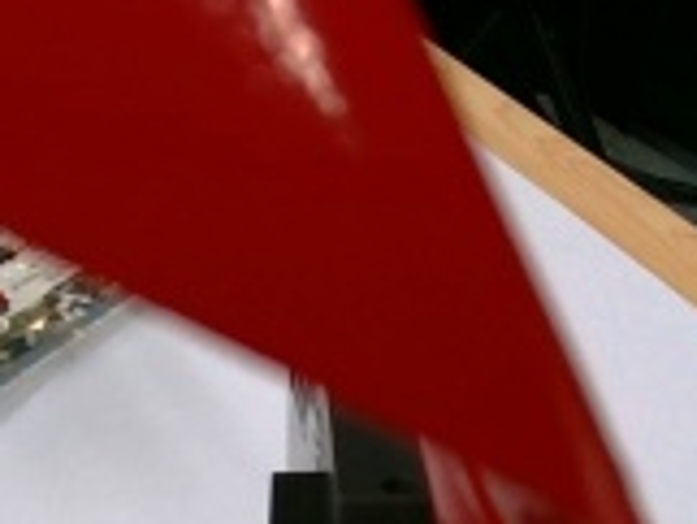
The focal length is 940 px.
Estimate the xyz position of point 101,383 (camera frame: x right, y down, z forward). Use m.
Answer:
(-0.114, 0.057, 0.429)

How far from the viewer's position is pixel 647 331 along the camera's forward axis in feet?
1.516

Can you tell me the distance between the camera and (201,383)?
1.411 feet

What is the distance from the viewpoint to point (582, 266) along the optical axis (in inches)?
19.75

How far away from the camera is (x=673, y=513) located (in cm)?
37.6

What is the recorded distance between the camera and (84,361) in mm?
438

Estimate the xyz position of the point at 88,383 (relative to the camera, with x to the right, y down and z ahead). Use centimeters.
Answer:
(-12.0, 5.7, 42.9)

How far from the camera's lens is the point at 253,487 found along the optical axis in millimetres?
383

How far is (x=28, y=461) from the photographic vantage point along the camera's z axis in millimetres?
392

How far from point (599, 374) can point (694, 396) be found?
0.142 feet

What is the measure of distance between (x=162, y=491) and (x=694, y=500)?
22.0 cm

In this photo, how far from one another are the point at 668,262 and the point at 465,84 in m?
0.229

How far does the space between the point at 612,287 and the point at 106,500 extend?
27.4cm

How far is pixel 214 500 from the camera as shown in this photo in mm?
377

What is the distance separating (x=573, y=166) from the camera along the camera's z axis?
60.9 cm

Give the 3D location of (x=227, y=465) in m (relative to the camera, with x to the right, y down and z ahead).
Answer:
(-0.052, 0.087, 0.392)
